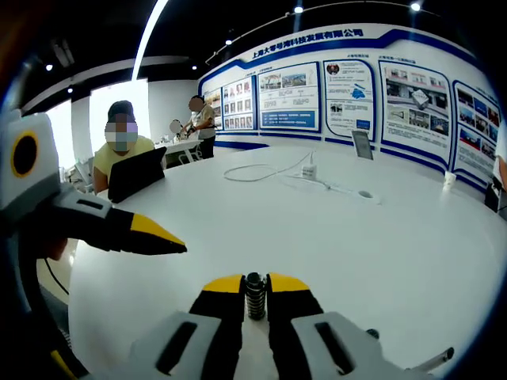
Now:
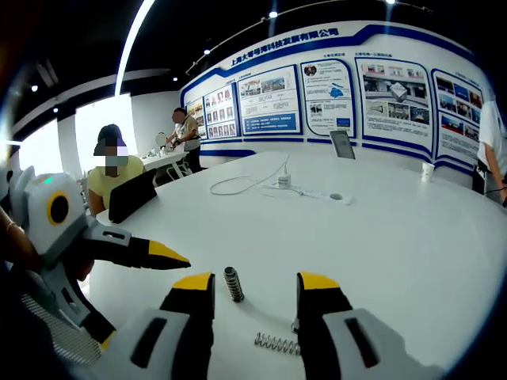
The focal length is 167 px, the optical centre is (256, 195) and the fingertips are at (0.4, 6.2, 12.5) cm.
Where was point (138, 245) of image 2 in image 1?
[119, 218]
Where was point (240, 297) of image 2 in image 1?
[260, 314]
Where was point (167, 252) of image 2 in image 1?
[157, 231]
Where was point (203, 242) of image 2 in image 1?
[212, 231]
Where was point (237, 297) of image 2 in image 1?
[256, 313]
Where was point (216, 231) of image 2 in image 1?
[229, 219]
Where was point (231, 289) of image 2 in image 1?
[251, 303]
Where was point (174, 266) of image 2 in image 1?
[166, 250]
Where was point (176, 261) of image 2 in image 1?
[167, 243]
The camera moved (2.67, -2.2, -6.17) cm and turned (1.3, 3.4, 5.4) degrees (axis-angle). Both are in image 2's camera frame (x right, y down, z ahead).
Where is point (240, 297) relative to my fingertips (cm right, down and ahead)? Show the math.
Same point in image 1: (260, 314)
Lens distortion: too large to triangulate
Depth ≈ 18.0 cm
Right of the camera ≈ -2.0 cm
Down from the camera ≈ 12.7 cm
From the fingertips = (right, down, depth) - fingertips = (-2.0, 12.7, 18.0) - (0.4, 6.2, 12.5) = (-2.4, 6.5, 5.5) cm
Would the fingertips close on that exact spot? no
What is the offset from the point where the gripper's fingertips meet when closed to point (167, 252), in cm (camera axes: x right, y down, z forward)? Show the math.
Same point in image 1: (157, 231)
Lens distortion: too large to triangulate
Depth ≈ 14.7 cm
Right of the camera ≈ -9.1 cm
Down from the camera ≈ 5.9 cm
From the fingertips = (right, down, depth) - fingertips = (-9.1, 5.9, 14.7) - (0.4, 6.2, 12.5) = (-9.5, -0.3, 2.2) cm
Would the fingertips close on that exact spot? no
